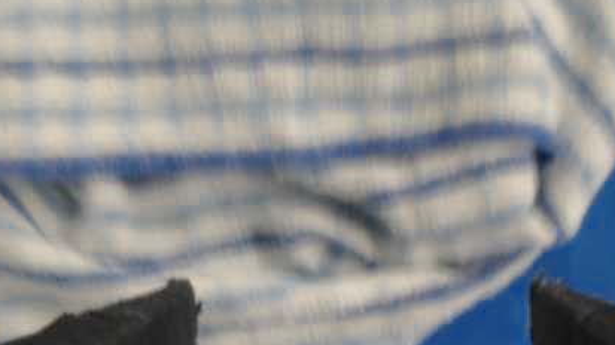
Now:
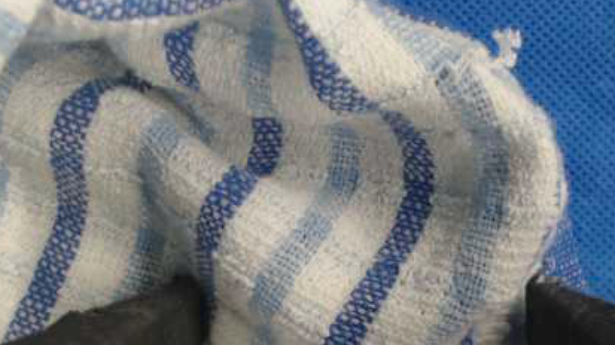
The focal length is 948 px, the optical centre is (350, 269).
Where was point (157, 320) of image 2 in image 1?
on the gripper
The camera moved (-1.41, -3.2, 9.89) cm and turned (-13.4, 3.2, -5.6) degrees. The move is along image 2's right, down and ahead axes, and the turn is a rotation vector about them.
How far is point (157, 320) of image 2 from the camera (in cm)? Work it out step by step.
Same point in image 1: it moves with the camera, so can't triangulate
Depth by eye ≈ 14.1 cm
